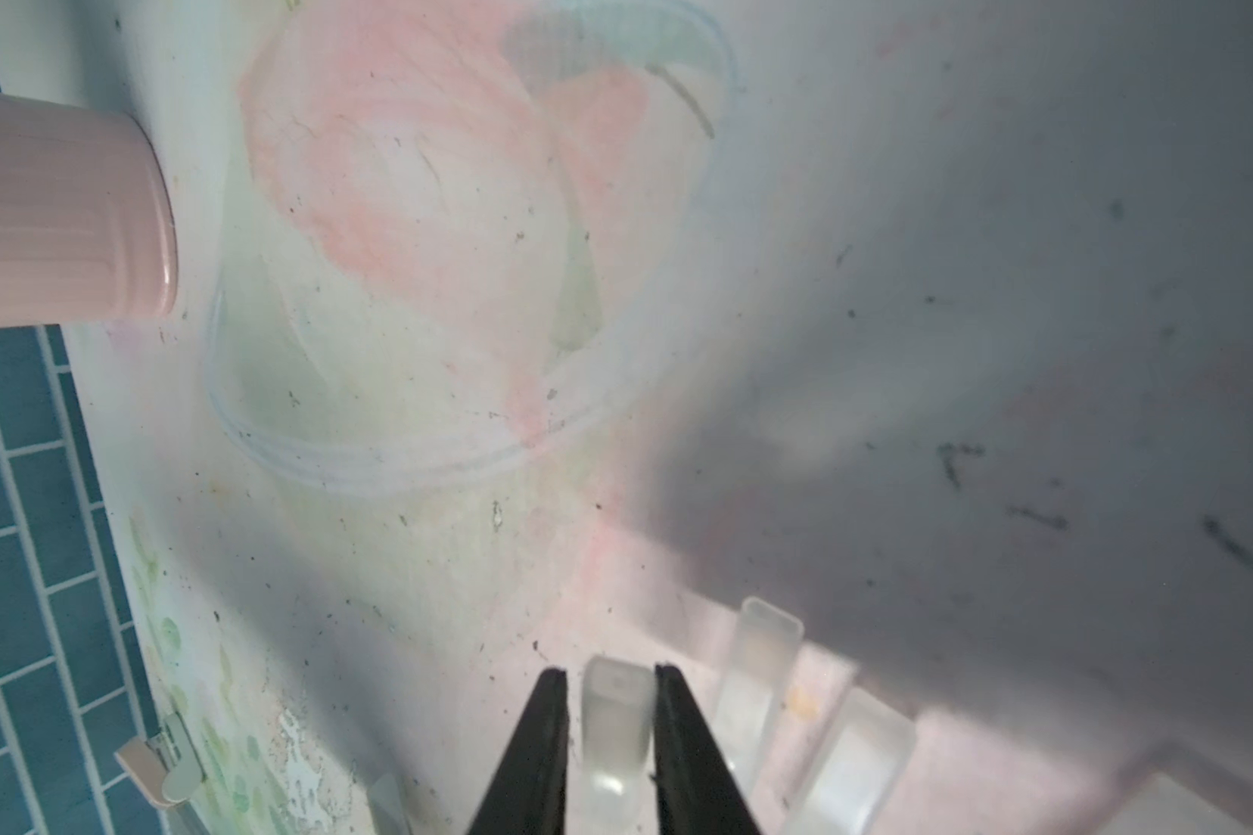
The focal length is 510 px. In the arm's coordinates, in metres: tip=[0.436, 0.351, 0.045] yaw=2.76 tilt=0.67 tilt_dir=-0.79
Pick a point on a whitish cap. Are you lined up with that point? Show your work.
Whitish cap: at (616, 720)
Spot straight below the gripper: (670, 612)
Error right in the picture ≈ 0.008 m, after correcting for the viewing angle (in raw pixels, the point is left of the landing spot)
Error up in the picture ≈ 0.002 m
Picture right, in the arm's axes = (cos(yaw), sin(yaw)) = (cos(2.76), sin(2.76)) = (-0.928, 0.372)
Picture up, in the arm's axes = (-sin(yaw), cos(yaw)) = (-0.372, -0.928)
Move = error right × picture right + error up × picture up = 0.008 × (-0.928, 0.372) + 0.002 × (-0.372, -0.928) = (-0.008, 0.001) m
Target = tip + move = (0.436, 0.351) + (-0.008, 0.001) = (0.428, 0.352) m
Distance to move = √((-0.008)² + 0.001²) = 0.008 m
Lined up (within 0.02 m)? 0.008 < 0.02, so yes
